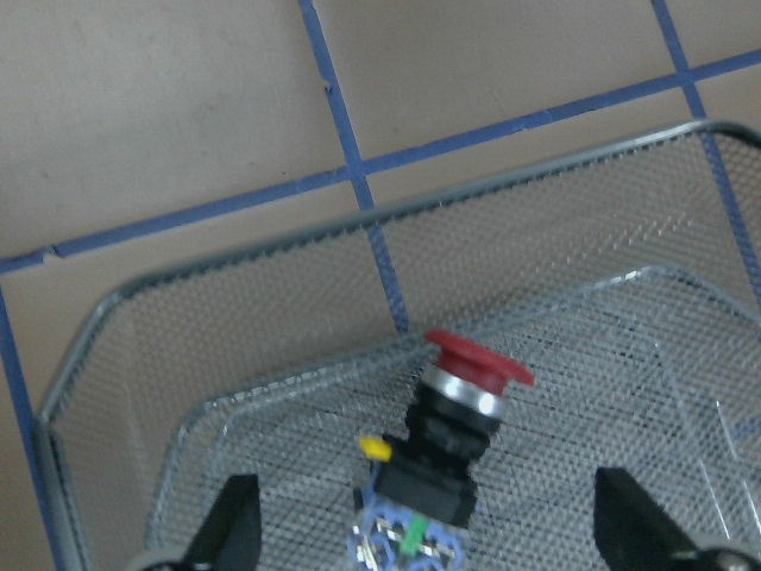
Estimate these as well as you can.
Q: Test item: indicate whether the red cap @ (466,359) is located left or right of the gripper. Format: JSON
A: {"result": "right"}
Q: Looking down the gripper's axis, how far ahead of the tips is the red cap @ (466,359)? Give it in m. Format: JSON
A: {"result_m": 0.128}
